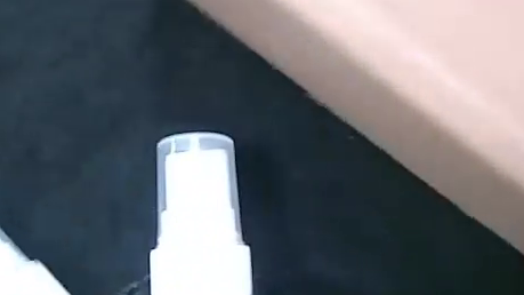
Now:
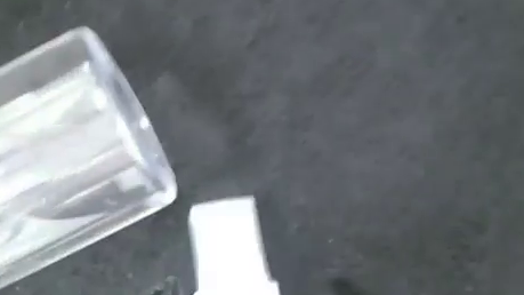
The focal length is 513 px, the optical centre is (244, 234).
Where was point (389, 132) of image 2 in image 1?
out of view
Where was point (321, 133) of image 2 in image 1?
out of view
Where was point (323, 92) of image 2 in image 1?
out of view
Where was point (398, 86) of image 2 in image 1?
out of view
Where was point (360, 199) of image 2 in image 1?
out of view
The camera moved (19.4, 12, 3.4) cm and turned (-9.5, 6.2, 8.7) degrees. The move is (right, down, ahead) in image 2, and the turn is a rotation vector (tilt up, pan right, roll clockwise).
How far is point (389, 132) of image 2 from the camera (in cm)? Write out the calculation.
In image 1: out of view, so can't triangulate
Depth: about 14.7 cm
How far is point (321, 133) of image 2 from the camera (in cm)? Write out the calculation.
In image 1: out of view, so can't triangulate
Depth: about 14.5 cm
